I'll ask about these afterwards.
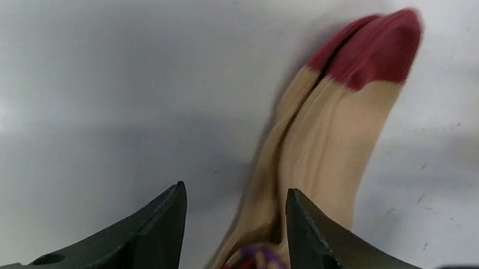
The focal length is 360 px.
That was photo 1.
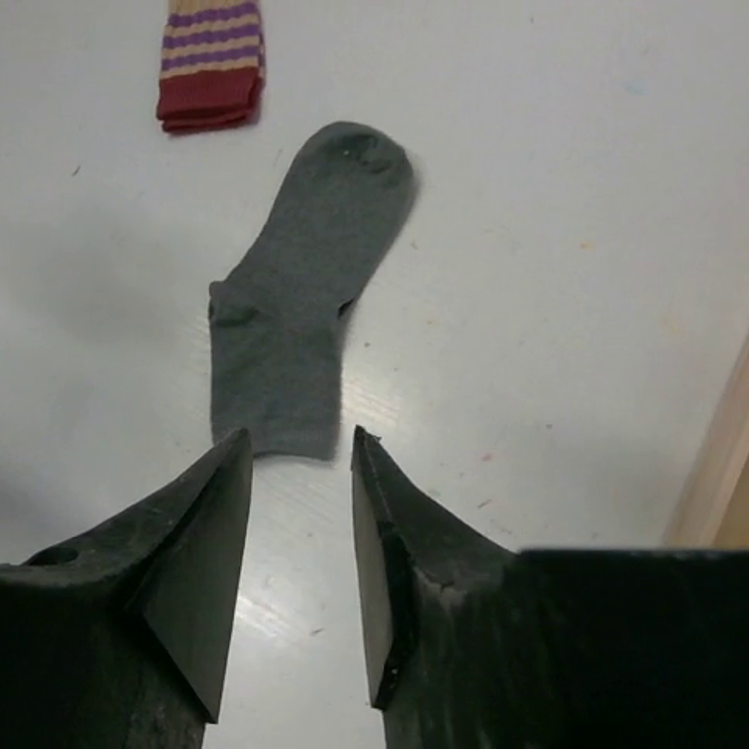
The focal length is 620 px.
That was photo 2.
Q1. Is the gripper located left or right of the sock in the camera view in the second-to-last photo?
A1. left

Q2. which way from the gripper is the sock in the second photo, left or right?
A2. left

